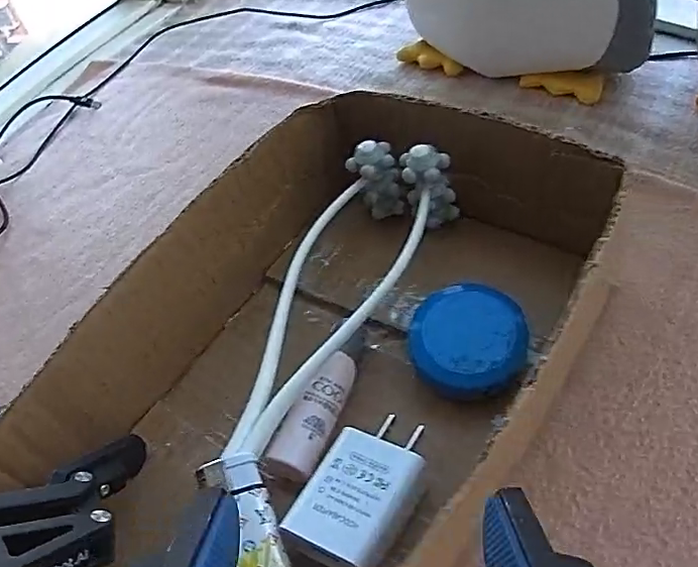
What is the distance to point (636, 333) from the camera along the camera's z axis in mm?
253

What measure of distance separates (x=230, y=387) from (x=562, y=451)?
0.487 feet

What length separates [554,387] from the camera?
225mm

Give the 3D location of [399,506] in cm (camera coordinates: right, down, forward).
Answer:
(1.7, 7.5, 20.1)

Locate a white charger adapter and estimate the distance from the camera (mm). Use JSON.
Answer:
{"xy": [356, 499], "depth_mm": 202}

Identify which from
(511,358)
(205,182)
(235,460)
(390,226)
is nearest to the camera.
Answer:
(235,460)

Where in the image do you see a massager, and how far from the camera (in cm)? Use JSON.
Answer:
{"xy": [427, 166], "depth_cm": 27.7}

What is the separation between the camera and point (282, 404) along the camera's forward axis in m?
0.236

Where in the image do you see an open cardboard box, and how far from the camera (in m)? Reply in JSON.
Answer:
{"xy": [507, 189], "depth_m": 0.286}

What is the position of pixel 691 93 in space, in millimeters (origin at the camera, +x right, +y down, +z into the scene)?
(226, -132, 358)

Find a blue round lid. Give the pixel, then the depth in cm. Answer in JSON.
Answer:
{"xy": [470, 344], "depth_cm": 24.1}

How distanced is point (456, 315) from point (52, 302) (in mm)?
252

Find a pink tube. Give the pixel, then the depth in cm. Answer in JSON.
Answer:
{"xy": [322, 407], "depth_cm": 24.2}

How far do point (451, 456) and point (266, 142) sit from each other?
172 mm

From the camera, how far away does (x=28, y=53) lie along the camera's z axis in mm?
582

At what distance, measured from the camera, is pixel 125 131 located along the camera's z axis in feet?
1.558

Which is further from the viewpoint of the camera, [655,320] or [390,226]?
[390,226]

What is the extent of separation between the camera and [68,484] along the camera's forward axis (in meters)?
0.205

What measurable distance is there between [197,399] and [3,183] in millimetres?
335

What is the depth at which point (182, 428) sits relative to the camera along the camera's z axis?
10.60 inches

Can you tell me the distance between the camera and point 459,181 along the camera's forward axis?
0.300 m
